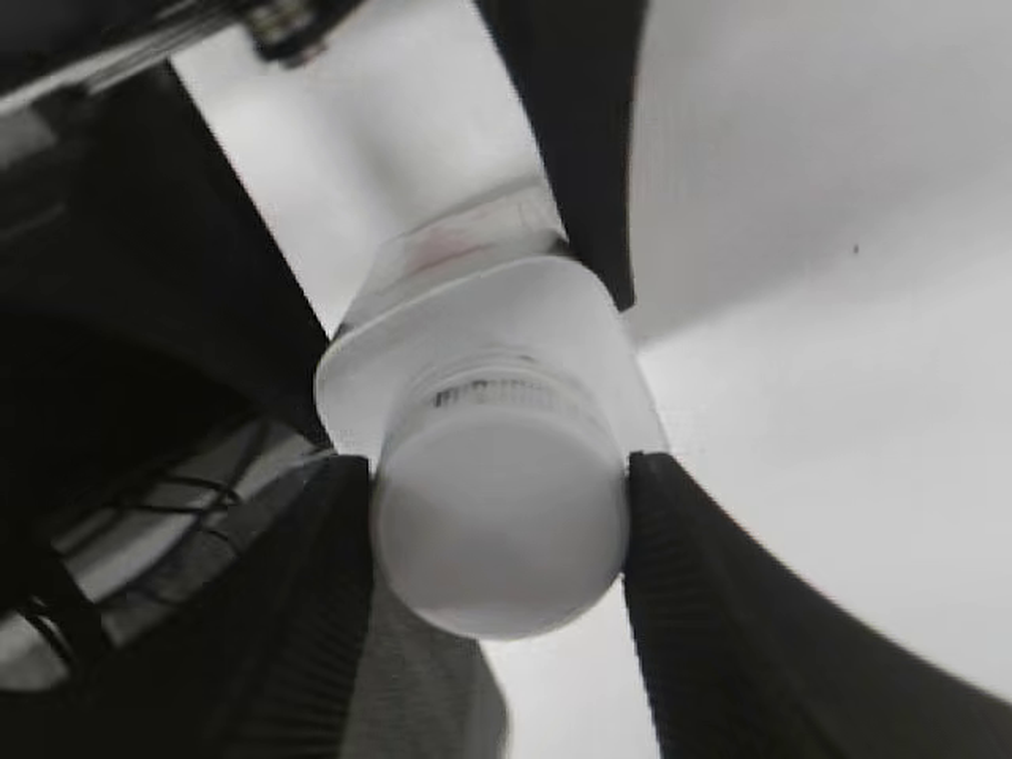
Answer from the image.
Question: Would the white cap make it through a 2 cm-wide passage?
Answer: Nope

Question: i need the depth for the white cap
Answer: 11.4 cm

